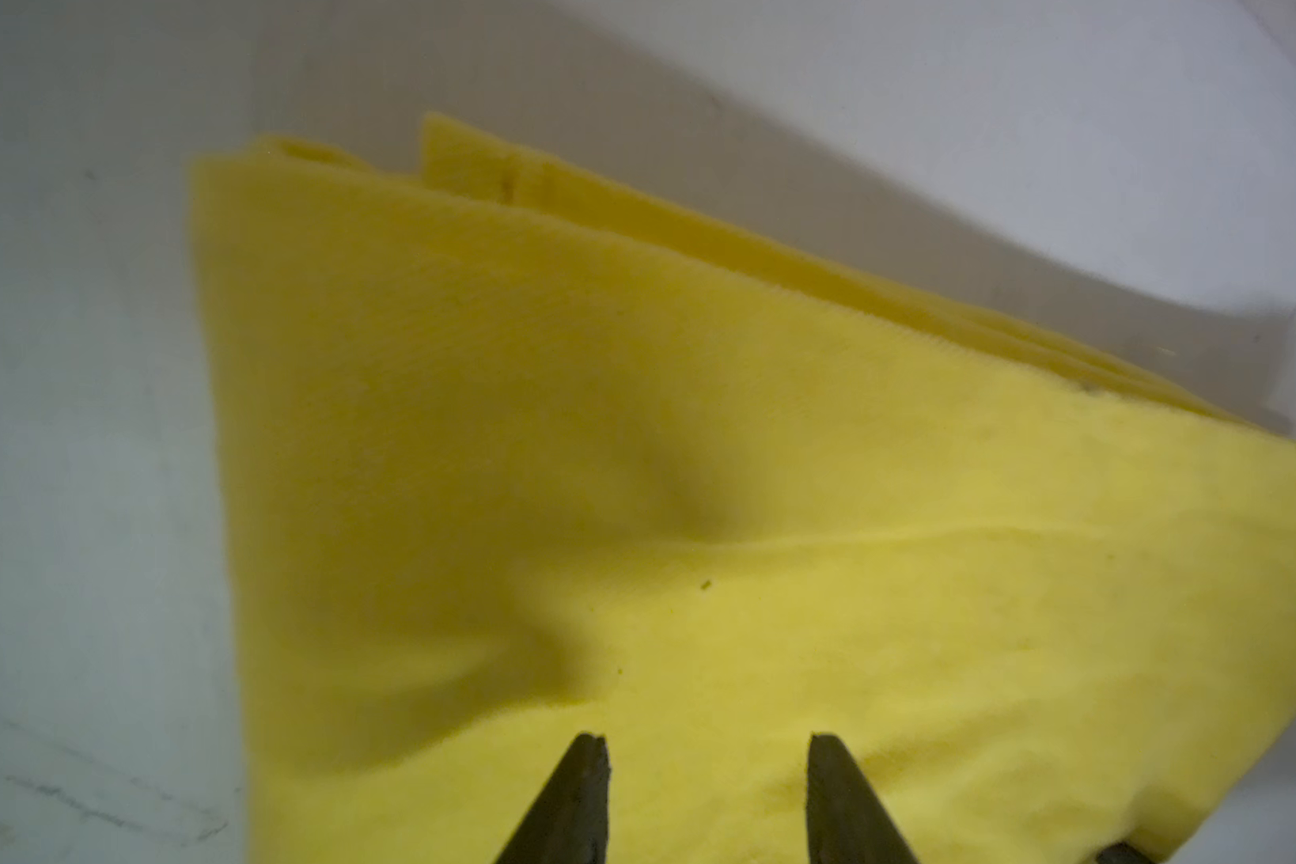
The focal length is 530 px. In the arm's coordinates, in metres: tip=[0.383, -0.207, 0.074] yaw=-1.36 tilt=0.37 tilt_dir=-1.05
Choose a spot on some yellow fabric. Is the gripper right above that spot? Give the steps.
Yellow fabric: at (1047, 528)
Going straight down, the gripper lands at: (640, 591)
Error right in the picture: about 0.107 m
Error up in the picture: about 0.014 m
Picture right, in the arm's axes = (cos(yaw), sin(yaw)) = (cos(-1.36), sin(-1.36)) = (0.209, -0.978)
Picture up, in the arm's axes = (-sin(yaw), cos(yaw)) = (0.978, 0.209)
Move = error right * picture right + error up * picture up = 0.107 * (0.209, -0.978) + 0.014 * (0.978, 0.209) = (0.036, -0.102) m
New position = tip + move = (0.383, -0.207) + (0.036, -0.102) = (0.419, -0.309) m
Length of the move = sqrt(0.036^2 + (-0.102)^2) = 0.108 m
Lined up (within 0.02 m)? 0.108 >= 0.02, so no
